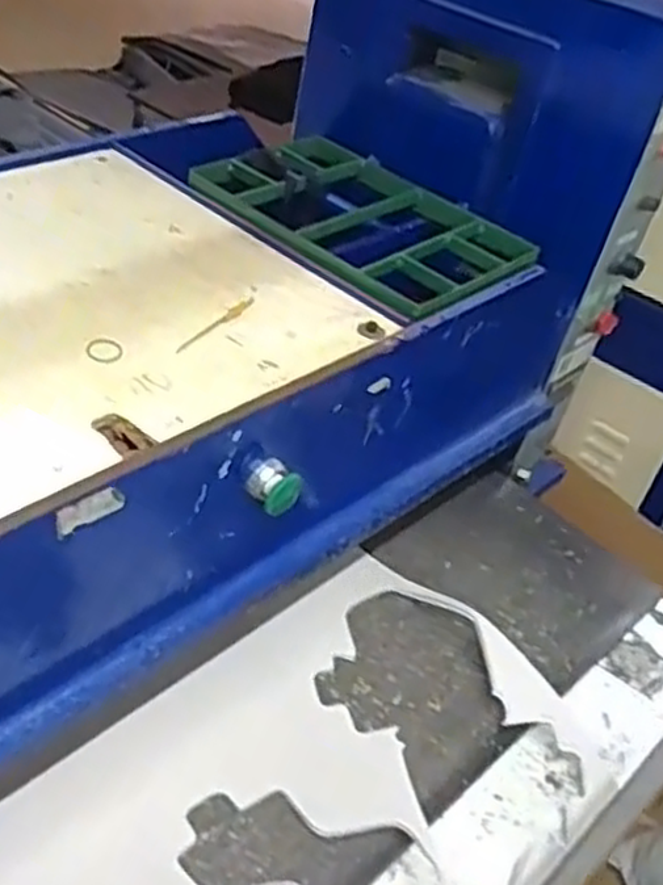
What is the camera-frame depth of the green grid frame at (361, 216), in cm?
92.3
